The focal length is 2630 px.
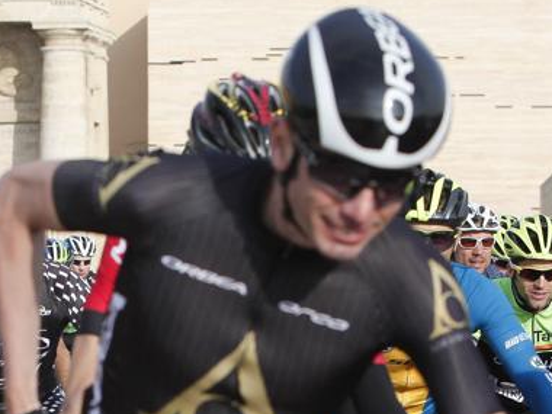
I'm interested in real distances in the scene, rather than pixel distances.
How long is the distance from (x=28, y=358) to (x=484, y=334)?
3983 mm

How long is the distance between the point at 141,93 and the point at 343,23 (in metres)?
57.2

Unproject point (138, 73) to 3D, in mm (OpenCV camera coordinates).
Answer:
(-3238, -3162, 62273)

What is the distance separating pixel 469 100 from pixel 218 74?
5.96 meters

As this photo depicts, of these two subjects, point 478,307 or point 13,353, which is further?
point 478,307

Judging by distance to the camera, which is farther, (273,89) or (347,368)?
(273,89)

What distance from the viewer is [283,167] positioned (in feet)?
16.5

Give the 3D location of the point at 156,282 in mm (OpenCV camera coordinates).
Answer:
(-235, 148, 5178)

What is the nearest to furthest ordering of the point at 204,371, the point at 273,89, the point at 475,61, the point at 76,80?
the point at 204,371
the point at 273,89
the point at 76,80
the point at 475,61

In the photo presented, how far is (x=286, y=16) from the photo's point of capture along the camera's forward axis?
56177 millimetres

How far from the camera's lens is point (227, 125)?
8302 millimetres

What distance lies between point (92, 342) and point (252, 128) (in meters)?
1.21

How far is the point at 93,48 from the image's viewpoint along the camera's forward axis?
47852mm

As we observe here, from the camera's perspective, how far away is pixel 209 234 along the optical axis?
515cm

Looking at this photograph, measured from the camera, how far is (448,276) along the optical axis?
5.28 m

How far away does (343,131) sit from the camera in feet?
15.8

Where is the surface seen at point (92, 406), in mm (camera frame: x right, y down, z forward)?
(-375, 407, 5375)

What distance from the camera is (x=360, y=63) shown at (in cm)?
482

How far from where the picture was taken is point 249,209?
5.19m

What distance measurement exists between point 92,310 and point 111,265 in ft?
1.60

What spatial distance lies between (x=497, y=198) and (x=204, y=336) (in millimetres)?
50982

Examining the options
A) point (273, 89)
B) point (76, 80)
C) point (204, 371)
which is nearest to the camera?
point (204, 371)
